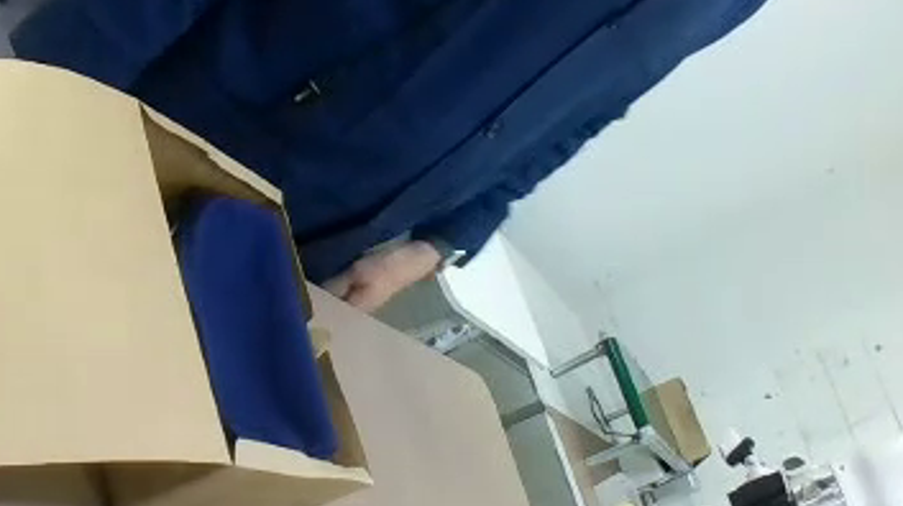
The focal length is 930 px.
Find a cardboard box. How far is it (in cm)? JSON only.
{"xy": [11, 187], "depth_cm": 44.1}
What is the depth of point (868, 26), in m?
2.742
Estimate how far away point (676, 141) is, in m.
3.185
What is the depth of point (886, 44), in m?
2.812
